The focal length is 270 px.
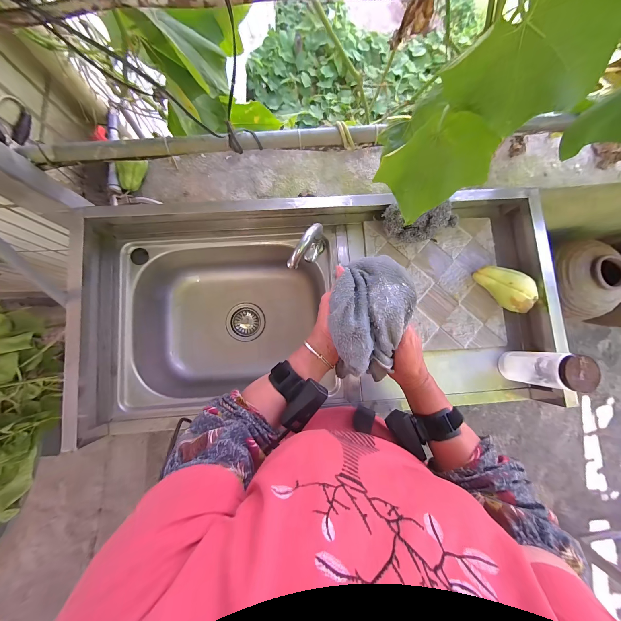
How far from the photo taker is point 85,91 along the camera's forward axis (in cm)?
57.5

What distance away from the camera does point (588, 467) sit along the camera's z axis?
1199 mm

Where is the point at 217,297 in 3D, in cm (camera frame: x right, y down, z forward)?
(-25.5, -3.6, 72.8)

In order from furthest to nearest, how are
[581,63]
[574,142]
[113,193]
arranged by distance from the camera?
[113,193]
[574,142]
[581,63]

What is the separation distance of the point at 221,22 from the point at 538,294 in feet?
2.491

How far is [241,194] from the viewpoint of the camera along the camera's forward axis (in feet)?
2.166

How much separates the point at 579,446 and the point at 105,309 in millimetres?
1895

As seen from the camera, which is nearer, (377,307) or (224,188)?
(377,307)

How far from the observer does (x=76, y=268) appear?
51.1 centimetres

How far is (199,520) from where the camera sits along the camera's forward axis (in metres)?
0.202

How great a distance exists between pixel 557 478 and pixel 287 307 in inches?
58.69

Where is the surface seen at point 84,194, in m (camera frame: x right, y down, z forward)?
(-0.551, -0.284, 0.647)

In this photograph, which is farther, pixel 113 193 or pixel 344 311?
pixel 113 193

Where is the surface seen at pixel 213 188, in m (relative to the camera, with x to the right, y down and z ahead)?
(-0.242, -0.305, 0.662)

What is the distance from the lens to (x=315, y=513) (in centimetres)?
21.0

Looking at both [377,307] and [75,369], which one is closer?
[377,307]

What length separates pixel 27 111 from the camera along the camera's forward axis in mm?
514

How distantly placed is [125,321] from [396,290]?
57.7 cm

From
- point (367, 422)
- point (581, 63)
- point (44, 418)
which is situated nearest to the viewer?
point (581, 63)

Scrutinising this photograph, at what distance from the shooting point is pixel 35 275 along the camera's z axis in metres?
0.427

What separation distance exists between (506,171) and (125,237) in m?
0.967

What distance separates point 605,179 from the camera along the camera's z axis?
69.0cm

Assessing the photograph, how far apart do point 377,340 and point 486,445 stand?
7.58 inches
